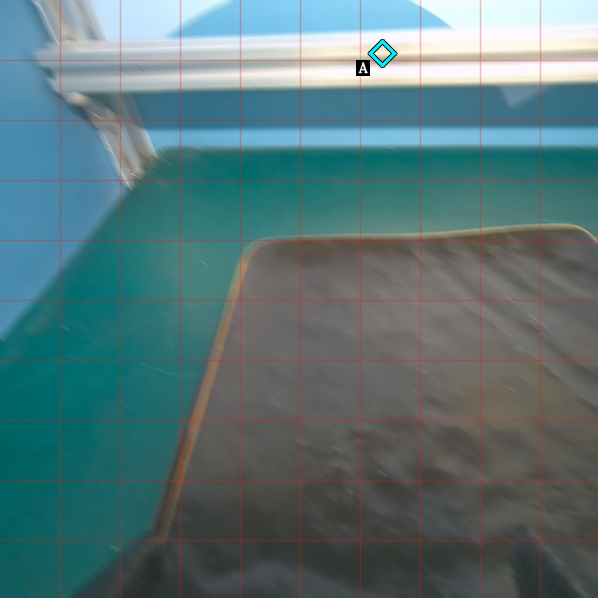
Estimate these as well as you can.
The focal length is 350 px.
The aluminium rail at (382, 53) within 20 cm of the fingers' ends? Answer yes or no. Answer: no
